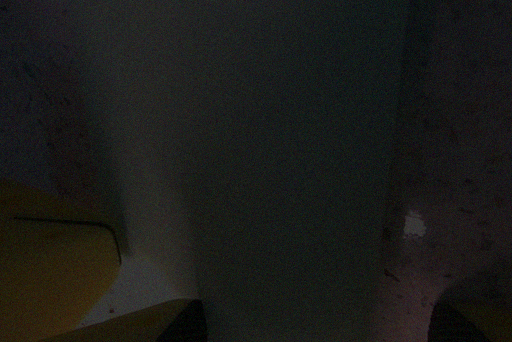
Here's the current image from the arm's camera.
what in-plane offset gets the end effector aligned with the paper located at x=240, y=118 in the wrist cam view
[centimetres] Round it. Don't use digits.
Left two centimetres, then up four centimetres
